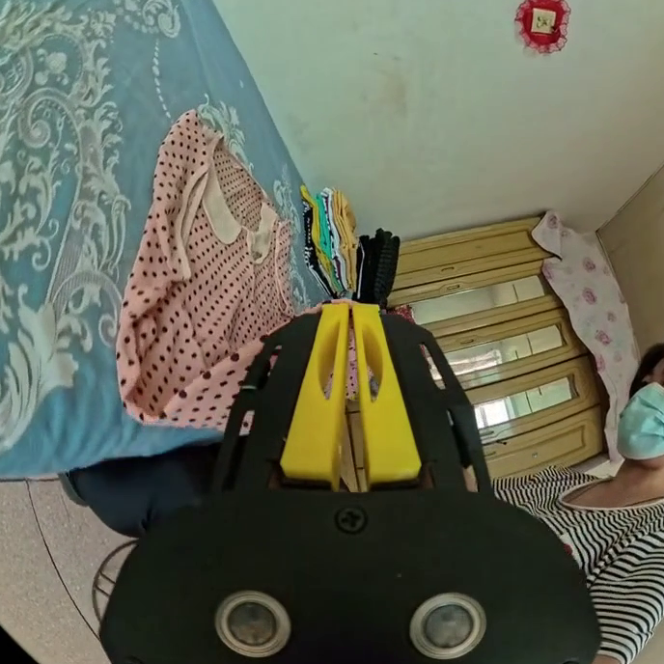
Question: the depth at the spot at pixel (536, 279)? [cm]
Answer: 202.9

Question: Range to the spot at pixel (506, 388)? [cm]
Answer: 198.9

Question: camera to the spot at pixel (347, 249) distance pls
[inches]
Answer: 50.2

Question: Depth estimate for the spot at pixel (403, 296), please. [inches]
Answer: 91.6

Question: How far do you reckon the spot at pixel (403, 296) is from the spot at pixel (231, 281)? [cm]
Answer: 197.0

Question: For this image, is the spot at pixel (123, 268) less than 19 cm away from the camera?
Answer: No

